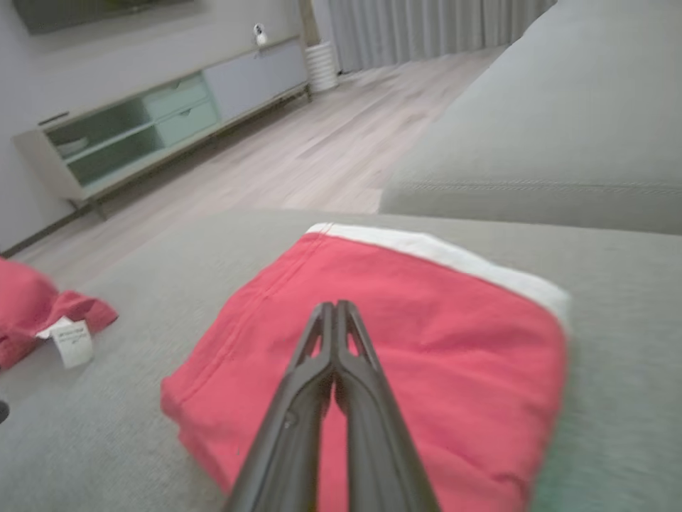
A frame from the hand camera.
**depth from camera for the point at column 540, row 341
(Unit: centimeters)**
Depth: 14.6 centimeters.

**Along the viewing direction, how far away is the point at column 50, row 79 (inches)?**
Its depth is about 71.8 inches.

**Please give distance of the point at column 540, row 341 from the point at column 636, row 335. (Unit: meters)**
Best guess: 0.069 meters.

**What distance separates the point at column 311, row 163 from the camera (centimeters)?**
Maybe 173.4 centimeters.

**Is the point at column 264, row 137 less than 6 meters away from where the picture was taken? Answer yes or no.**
Yes.

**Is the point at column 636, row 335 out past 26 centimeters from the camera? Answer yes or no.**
No.

